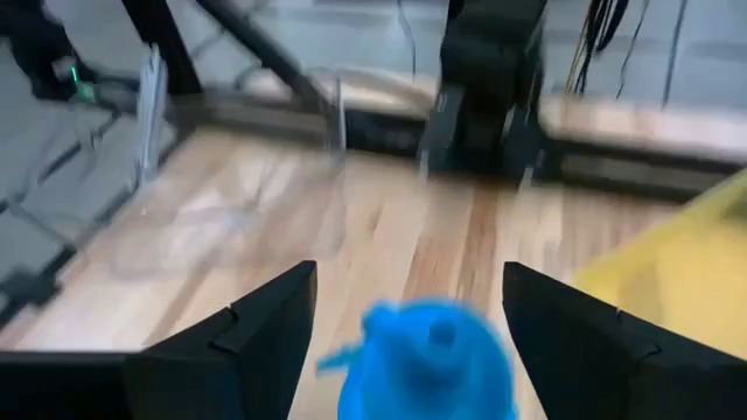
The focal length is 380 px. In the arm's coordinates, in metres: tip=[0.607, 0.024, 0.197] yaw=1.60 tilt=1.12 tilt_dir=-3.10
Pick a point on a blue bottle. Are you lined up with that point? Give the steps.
Blue bottle: at (428, 368)
Spot straight below the gripper: (409, 312)
Gap right in the picture ≈ 0.004 m
Gap up in the picture ≈ -0.018 m
Picture right, in the arm's axes = (cos(yaw), sin(yaw)) = (cos(1.60), sin(1.60)) = (-0.029, 1.000)
Picture up, in the arm's axes = (-sin(yaw), cos(yaw)) = (-1.000, -0.029)
Move = gap right × picture right + gap up × picture up = 0.004 × (-0.029, 1.000) + (-0.018) × (-1.000, -0.029) = (0.018, 0.005) m
Goal = tip + move = (0.607, 0.024) + (0.018, 0.005) = (0.625, 0.029) m
Distance to move = √(0.018² + 0.005²) = 0.019 m
Lined up (within 0.02 m)? 0.019 < 0.02, so yes
